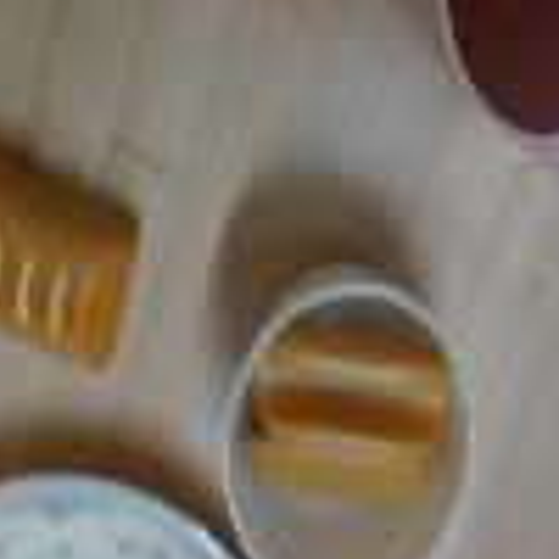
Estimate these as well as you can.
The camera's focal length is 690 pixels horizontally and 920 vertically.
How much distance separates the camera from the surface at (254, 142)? around 282 mm
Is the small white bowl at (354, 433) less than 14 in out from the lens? yes
